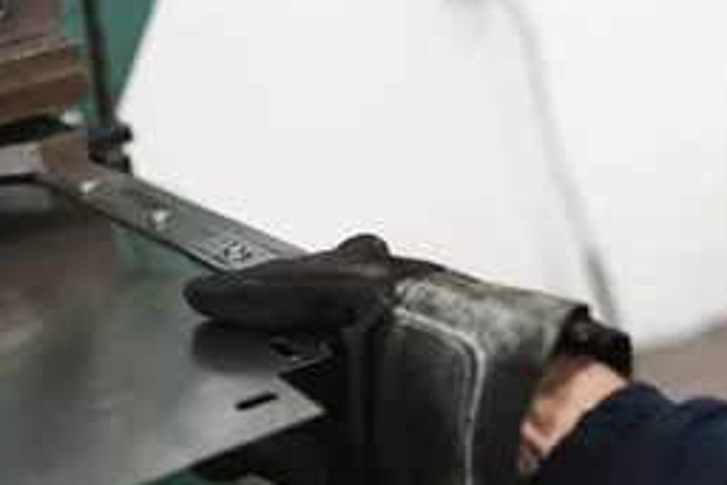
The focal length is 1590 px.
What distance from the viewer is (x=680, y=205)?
2.55 meters

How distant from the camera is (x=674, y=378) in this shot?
2540mm

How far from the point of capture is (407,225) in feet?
7.35

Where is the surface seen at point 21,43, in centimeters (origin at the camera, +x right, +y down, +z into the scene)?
(-25, -15, 116)

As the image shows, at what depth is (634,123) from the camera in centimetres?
245

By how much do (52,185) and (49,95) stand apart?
7 centimetres

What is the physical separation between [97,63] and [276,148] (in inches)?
23.5

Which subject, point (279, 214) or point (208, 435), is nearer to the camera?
point (208, 435)

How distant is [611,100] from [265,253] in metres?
1.46

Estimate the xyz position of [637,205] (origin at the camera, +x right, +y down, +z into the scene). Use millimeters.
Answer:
(415, -55, 2494)

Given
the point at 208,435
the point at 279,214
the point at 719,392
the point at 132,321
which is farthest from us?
the point at 719,392

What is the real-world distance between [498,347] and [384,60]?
1.30m

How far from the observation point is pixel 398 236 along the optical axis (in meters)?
2.24

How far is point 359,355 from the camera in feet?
3.02

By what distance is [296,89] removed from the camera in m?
2.06

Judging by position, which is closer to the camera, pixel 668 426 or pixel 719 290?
pixel 668 426

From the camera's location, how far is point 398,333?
914mm

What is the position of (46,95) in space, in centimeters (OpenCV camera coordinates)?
(-24, -11, 118)

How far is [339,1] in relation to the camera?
2.07 m

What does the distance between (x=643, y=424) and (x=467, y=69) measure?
1.36m

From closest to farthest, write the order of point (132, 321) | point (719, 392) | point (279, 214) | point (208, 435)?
point (208, 435) < point (132, 321) < point (279, 214) < point (719, 392)

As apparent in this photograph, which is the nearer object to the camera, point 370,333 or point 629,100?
point 370,333

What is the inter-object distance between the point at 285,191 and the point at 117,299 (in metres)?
1.11
